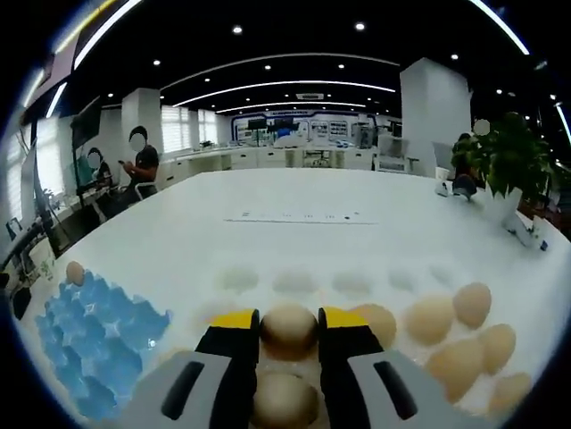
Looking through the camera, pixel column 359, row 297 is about 18.1 centimeters away.
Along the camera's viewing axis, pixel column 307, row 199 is 43.9 centimeters out.
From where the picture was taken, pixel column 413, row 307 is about 16.0 centimeters away.
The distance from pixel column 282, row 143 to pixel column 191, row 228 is 255.6 centimeters.
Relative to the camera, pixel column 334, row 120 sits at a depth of 495.3 centimeters.
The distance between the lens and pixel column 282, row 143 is 256.7 centimeters.
